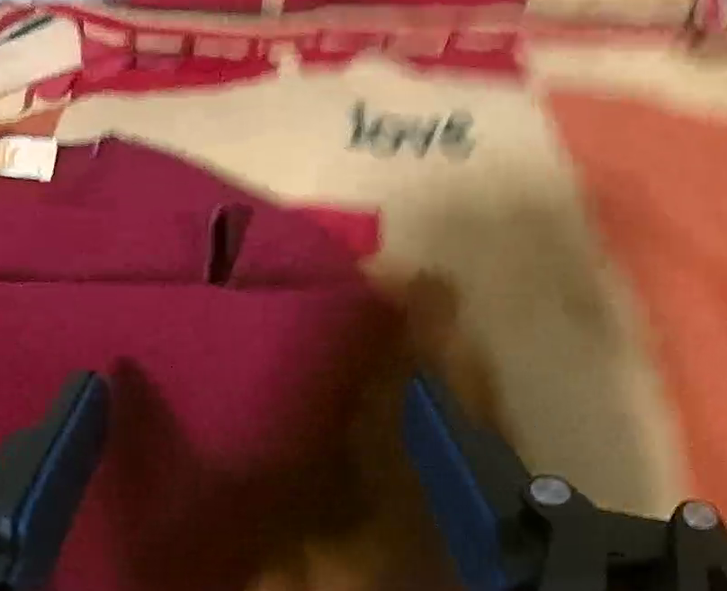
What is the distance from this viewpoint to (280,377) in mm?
141

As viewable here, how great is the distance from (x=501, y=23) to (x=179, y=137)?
0.593 feet

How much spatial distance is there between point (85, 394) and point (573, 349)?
0.453ft

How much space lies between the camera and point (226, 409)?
134 mm

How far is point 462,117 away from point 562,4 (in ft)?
0.38

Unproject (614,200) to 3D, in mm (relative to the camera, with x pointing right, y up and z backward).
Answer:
(98, 33, -194)

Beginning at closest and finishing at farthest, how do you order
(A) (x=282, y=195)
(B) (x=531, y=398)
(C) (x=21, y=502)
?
1. (C) (x=21, y=502)
2. (B) (x=531, y=398)
3. (A) (x=282, y=195)

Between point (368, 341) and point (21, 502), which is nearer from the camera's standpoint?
point (21, 502)

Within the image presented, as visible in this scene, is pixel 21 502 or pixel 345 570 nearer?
pixel 21 502

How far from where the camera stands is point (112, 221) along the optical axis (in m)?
0.20

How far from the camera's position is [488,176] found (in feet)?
0.68

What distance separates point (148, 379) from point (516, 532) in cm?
10.0

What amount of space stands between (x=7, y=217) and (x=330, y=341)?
0.529ft

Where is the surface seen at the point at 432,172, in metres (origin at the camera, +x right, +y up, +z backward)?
(0.028, 0.047, -0.211)

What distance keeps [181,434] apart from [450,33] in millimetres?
239

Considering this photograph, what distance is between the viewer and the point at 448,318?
0.584ft

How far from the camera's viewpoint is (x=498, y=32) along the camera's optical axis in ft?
0.87

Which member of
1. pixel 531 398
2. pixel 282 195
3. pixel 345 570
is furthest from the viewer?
pixel 282 195

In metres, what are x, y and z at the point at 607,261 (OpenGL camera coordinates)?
(0.086, 0.010, -0.179)

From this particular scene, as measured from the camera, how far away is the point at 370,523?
14.4 cm

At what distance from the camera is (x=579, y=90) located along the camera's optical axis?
0.24 meters

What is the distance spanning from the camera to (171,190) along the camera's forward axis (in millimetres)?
203

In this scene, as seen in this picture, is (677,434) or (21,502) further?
(677,434)
